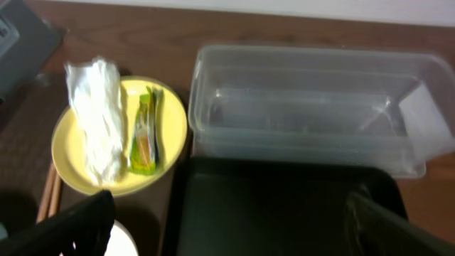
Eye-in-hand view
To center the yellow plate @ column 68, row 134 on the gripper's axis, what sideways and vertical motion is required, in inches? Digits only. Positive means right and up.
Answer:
-9.0, -3.0
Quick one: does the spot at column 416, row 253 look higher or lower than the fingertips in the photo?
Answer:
lower
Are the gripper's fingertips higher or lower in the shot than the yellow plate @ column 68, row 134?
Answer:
lower
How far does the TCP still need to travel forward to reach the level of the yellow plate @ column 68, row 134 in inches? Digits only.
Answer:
8.8
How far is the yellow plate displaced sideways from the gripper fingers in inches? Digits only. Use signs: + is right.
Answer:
-9.0
